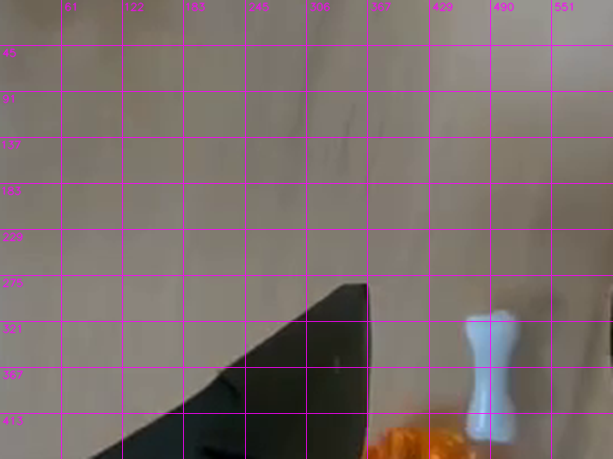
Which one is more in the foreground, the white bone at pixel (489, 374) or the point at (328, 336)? the point at (328, 336)
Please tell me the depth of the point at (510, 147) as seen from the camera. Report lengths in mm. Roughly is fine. 123 millimeters
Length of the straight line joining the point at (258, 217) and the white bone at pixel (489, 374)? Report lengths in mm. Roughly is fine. 51 millimeters
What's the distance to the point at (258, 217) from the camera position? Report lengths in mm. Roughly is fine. 132 millimeters
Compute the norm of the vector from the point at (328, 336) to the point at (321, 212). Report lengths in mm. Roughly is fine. 46 millimeters
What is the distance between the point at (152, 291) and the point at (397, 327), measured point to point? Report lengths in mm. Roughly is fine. 45 millimeters
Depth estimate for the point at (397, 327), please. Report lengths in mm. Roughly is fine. 134 millimeters
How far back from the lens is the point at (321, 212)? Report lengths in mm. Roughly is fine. 130 millimeters
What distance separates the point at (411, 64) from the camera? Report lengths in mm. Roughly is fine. 122 millimeters
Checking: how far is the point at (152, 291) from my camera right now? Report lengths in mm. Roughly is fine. 138 millimeters
